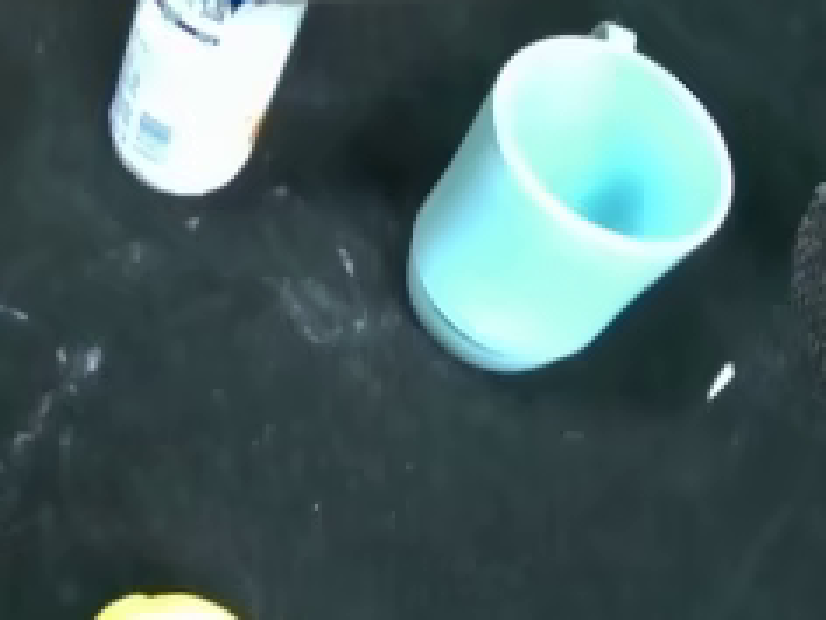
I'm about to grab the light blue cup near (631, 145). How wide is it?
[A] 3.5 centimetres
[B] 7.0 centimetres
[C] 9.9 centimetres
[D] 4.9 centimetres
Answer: [B] 7.0 centimetres
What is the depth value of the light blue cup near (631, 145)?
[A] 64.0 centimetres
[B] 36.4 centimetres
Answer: [B] 36.4 centimetres
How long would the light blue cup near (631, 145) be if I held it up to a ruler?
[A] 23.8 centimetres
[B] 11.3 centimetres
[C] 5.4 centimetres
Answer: [B] 11.3 centimetres
